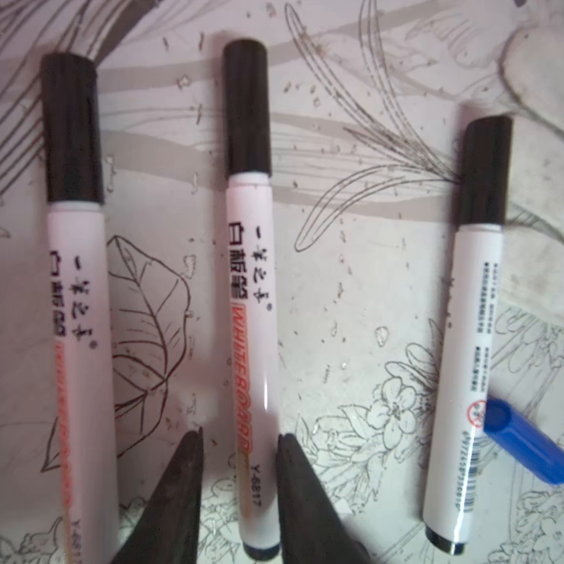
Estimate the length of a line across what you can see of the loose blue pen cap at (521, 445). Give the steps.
Real size ≈ 1.3 cm
Endpoints: (512, 457), (536, 428)
Size in pixels = sqrt((536 - 512)^2 + (457 - 428)^2) = 38 px
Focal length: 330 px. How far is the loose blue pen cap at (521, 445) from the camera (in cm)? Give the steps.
Distance = focal length * real size / size in pixels = 330 * 1.3 / 38 = 11.3 cm
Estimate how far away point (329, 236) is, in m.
0.11
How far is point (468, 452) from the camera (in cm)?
11.0
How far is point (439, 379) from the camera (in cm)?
12.1
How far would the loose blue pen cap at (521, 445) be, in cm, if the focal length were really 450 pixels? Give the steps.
Distance = focal length * real size / size in pixels = 450 * 1.3 / 38 = 15.4 cm
